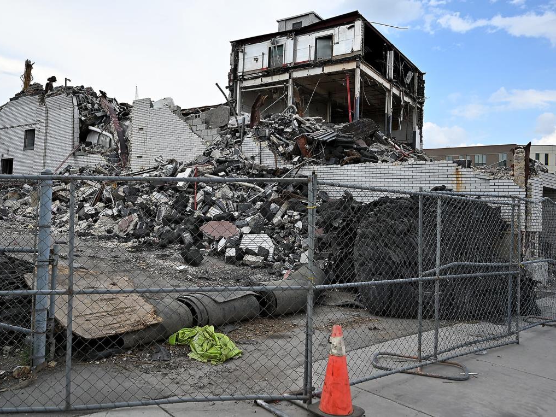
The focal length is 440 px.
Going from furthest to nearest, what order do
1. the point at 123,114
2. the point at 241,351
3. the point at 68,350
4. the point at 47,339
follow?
the point at 123,114 → the point at 241,351 → the point at 47,339 → the point at 68,350

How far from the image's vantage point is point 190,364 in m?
4.38

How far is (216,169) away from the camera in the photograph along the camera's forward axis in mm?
14177

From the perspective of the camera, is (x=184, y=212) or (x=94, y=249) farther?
(x=184, y=212)

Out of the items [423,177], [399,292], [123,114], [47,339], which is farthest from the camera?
[123,114]

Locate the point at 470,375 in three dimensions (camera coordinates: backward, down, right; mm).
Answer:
(-4488, 1670, 1926)

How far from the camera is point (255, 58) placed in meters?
25.3

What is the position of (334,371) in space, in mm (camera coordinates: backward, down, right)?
(-3213, 1188, 407)

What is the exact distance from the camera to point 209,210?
38.9 feet

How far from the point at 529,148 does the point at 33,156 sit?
70.8ft

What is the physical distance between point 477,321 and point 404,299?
1.17m

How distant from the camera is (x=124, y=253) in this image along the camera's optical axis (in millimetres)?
8993

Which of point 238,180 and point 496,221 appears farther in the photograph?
point 496,221

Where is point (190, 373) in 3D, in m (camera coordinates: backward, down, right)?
(-4.13, 1.58, -0.84)

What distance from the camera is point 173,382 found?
390 centimetres

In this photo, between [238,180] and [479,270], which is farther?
[479,270]

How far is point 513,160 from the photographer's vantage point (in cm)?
1085

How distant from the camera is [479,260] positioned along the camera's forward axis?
23.7ft

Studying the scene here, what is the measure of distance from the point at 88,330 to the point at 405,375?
3.11 meters

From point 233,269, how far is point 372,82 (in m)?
19.1

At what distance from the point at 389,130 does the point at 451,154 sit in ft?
142

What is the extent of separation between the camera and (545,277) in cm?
1072

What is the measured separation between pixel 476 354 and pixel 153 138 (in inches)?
602
